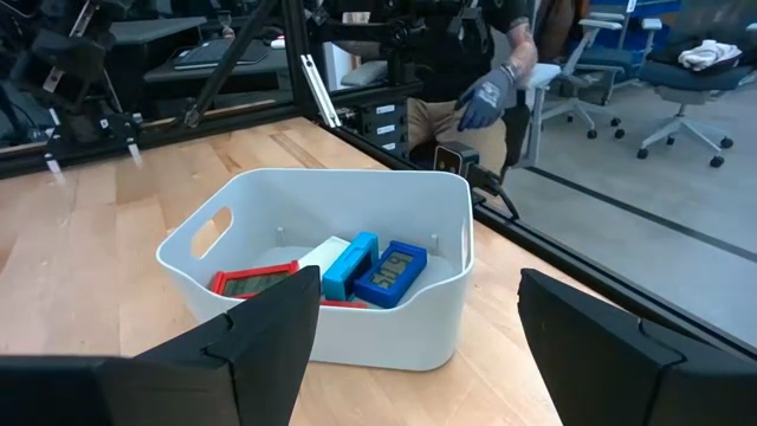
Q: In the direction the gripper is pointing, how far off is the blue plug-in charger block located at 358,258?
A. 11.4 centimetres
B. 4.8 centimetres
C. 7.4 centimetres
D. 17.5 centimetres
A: D
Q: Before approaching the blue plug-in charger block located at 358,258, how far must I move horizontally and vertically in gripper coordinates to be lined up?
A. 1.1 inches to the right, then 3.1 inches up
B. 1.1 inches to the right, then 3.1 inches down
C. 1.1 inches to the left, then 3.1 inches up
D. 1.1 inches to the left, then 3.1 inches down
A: D
